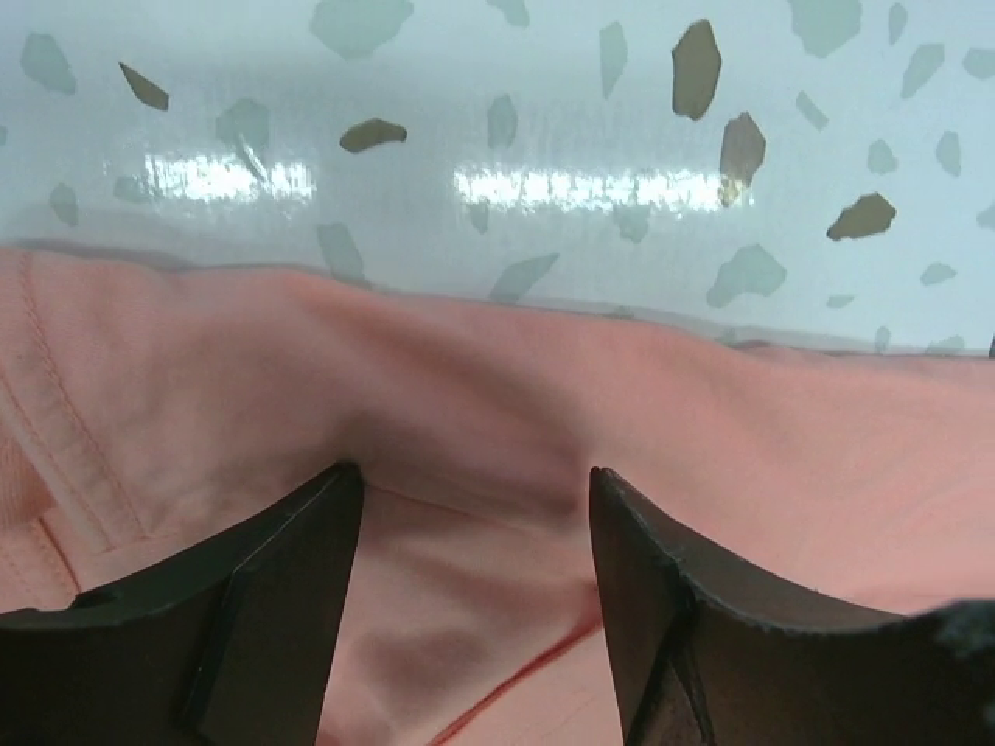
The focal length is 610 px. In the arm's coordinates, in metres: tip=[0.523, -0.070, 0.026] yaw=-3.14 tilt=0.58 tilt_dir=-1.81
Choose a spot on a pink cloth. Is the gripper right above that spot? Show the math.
Pink cloth: at (171, 403)
Where the gripper would land: (473, 474)
Error right in the picture ≈ -0.065 m
Error up in the picture ≈ 0.023 m
Picture right, in the arm's axes = (cos(yaw), sin(yaw)) = (cos(-3.14), sin(-3.14)) = (-1.000, -0.002)
Picture up, in the arm's axes = (-sin(yaw), cos(yaw)) = (0.002, -1.000)
Move = error right × picture right + error up × picture up = -0.065 × (-1.000, -0.002) + 0.023 × (0.002, -1.000) = (0.065, -0.023) m
Target = tip + move = (0.523, -0.070) + (0.065, -0.023) = (0.588, -0.093) m
Length of the move = √(0.065² + (-0.023)²) = 0.069 m
Lined up (within 0.02 m)? 0.069 ≥ 0.02, so no
